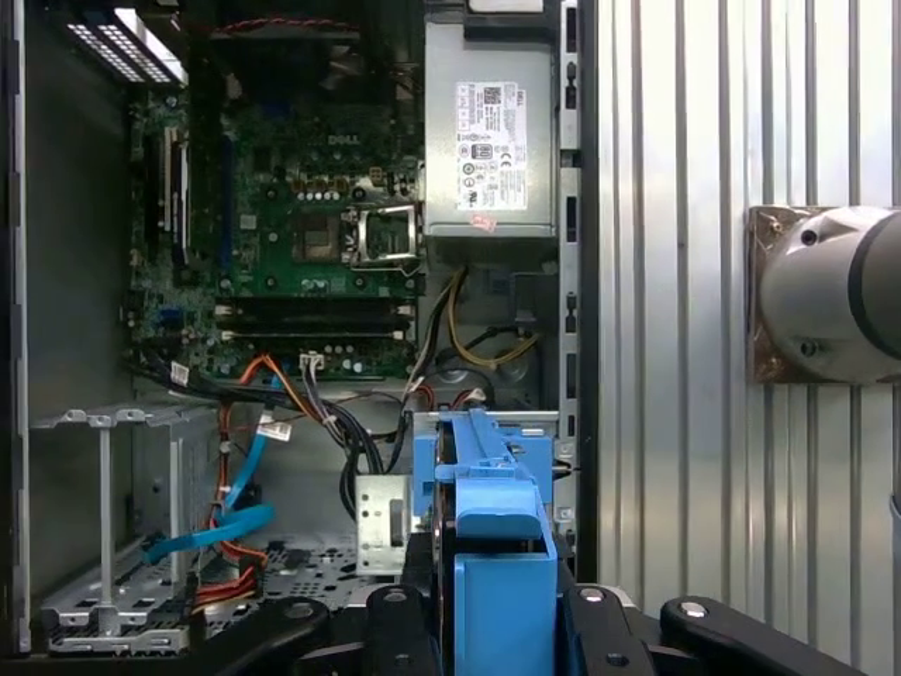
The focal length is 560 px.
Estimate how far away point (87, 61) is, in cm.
41.4
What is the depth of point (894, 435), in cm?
50.9
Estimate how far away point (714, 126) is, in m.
0.501
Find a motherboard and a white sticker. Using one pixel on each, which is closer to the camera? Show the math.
Motherboard: at (276, 238), depth ~ 47.1 cm
White sticker: at (489, 106), depth ~ 33.6 cm
Compare the depths: 33.6 < 47.1
Answer: white sticker
